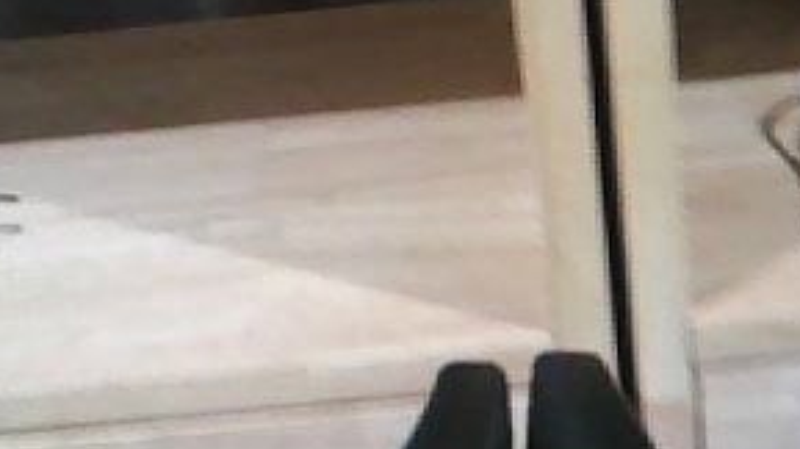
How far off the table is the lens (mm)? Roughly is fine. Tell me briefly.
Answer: The camera is 242 mm above the table.
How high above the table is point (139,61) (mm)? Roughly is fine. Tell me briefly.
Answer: Relative to the table, the height of point (139,61) is 0 mm.
